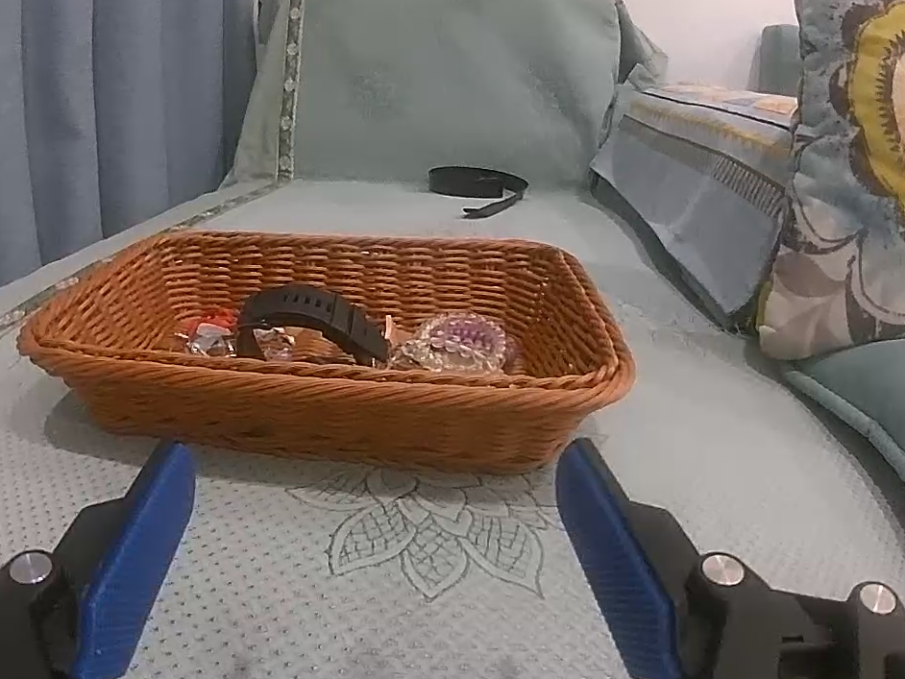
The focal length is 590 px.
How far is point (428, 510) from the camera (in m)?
0.240
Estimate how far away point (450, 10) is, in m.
1.109
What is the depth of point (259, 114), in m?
1.192
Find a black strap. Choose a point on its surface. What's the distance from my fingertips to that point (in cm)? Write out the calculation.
Where the fingertips would meet: pixel (384, 464), depth ≈ 12.9 cm
Black strap: pixel (465, 182), depth ≈ 103.8 cm
Forward = object depth - fingertip depth = 103.8 - 12.9 = 90.9 cm
Right of the fingertips ≈ 15.2 cm
Down from the fingertips ≈ -24.8 cm
Distance = √(forward² + right² + down²) = √(90.9² + 15.2² + (-24.8)²) = 95.4 cm
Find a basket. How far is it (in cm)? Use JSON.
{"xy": [144, 374], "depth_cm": 22.9}
